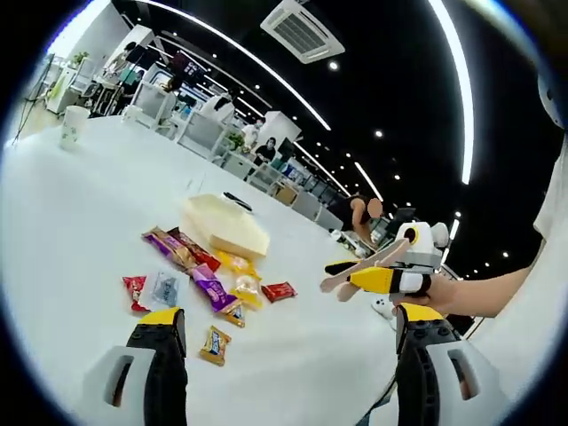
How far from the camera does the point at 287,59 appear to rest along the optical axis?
250.3cm

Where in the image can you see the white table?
(80,231)

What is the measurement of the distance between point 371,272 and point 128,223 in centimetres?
32.5

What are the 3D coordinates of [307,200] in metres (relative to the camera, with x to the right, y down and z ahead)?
(0.437, -0.469, 4.123)

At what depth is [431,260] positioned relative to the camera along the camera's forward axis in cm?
19.5

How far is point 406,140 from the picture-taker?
2.766 metres

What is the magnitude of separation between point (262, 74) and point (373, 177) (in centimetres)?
410.8

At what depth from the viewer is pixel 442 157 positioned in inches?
91.61

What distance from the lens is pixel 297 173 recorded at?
5.106 m

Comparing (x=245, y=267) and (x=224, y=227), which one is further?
(x=224, y=227)

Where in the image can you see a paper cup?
(73, 126)

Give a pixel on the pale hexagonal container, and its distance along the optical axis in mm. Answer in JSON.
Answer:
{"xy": [226, 224], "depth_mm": 435}

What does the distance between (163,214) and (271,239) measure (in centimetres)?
33.7

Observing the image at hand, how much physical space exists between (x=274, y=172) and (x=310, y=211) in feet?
4.338

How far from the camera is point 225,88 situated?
4559mm

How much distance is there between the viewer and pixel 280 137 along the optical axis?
182.77 inches

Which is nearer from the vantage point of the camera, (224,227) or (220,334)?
(220,334)

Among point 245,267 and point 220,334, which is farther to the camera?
point 245,267

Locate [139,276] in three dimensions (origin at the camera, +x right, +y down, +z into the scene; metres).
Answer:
(-0.161, 0.060, 0.151)

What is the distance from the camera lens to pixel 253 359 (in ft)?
0.559
